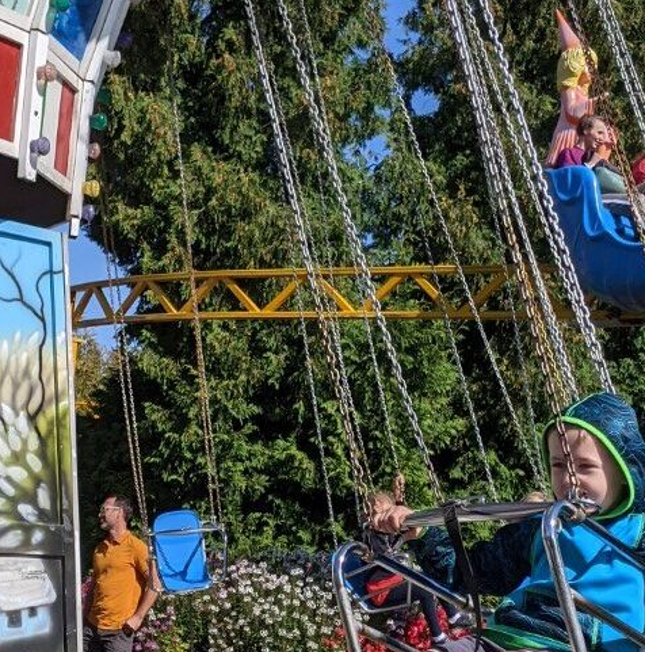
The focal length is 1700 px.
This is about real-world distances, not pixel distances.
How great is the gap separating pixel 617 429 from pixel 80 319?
12.5m

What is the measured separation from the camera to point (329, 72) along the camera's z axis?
2075 cm

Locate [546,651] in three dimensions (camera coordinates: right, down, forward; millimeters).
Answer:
(589, 853, 4490)

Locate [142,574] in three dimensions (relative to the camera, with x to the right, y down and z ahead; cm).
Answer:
(-104, 144, 995)

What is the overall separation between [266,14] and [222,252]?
3176 mm

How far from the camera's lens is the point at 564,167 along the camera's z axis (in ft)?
41.9

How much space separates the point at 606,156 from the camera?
12899mm

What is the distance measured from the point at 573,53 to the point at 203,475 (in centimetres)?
825

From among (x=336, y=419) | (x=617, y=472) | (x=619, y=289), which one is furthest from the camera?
(x=336, y=419)

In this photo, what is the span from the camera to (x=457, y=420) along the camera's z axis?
20132 mm

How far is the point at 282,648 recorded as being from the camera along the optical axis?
41.0ft

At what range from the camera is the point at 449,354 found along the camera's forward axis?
66.8 feet

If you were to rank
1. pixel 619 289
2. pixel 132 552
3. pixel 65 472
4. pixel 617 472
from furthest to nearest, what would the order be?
pixel 619 289 > pixel 132 552 > pixel 65 472 > pixel 617 472

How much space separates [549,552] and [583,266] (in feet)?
29.3

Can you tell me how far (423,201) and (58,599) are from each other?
14.5 m

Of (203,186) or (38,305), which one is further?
(203,186)

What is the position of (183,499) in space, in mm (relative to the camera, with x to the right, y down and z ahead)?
(-1593, 1988, 19598)

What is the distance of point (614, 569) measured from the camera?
4622mm

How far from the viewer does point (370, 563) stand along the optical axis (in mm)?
4584

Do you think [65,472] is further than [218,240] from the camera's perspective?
No

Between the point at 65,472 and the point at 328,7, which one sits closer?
the point at 65,472

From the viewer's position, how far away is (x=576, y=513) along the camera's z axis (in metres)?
4.09

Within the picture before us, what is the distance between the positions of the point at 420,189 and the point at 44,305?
14032 mm
